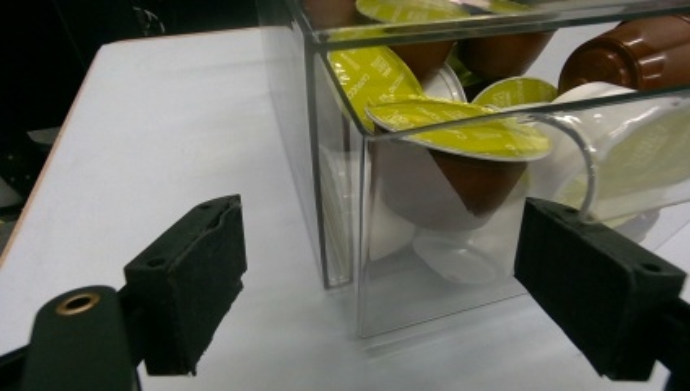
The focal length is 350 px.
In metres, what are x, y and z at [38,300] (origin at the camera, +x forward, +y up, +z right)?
(0.173, -0.052, -0.152)

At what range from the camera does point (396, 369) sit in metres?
0.183

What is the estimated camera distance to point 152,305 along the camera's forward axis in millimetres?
67

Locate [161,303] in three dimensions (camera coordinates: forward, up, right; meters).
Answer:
(0.067, -0.020, -0.035)

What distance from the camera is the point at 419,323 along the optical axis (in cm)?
20.4

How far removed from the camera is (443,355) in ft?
0.639

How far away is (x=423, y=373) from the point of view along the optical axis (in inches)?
7.26

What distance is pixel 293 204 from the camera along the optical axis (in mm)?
256

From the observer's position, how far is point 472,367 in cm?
19.2

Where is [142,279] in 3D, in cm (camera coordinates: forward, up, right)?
(6.5, -1.5, -3.8)

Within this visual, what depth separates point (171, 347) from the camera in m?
0.070

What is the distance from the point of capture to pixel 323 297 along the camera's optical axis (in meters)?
0.203
